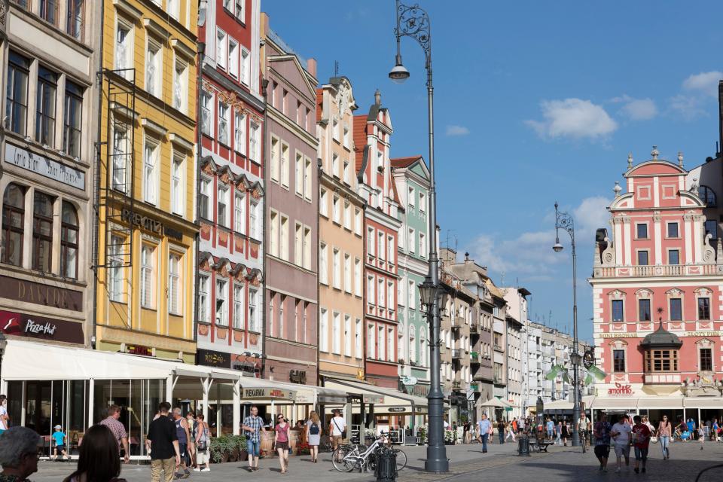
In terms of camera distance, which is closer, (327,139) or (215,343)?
(215,343)

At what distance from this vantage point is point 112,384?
30625 mm

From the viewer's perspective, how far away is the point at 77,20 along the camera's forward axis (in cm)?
3244

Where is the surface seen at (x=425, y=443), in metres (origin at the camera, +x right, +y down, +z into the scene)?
(3.55, 11.28, 62.25)

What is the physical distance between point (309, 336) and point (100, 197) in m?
21.9

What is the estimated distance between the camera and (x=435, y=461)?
29766mm

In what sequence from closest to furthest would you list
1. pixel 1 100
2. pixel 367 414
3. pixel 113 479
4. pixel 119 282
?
pixel 113 479 < pixel 1 100 < pixel 119 282 < pixel 367 414

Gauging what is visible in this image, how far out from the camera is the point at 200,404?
38.2m

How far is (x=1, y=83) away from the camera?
28.0 m

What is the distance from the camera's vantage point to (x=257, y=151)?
4700 cm

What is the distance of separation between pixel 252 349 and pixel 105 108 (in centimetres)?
1522

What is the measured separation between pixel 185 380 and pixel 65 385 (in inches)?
167

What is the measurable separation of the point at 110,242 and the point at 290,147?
60.9 feet

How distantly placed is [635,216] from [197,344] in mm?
47311

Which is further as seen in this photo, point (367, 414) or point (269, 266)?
point (367, 414)

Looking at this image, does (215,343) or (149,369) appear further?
(215,343)

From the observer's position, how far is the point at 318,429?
37094 millimetres

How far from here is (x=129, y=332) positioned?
34094 mm

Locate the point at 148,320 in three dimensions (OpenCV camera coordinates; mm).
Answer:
(-6816, 2545, 35750)

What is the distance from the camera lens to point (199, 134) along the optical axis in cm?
4050

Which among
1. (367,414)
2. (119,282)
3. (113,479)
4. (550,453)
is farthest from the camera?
(367,414)

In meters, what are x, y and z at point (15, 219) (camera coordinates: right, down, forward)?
(-8.95, -0.56, 28.86)

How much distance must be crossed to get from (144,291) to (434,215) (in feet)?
35.6
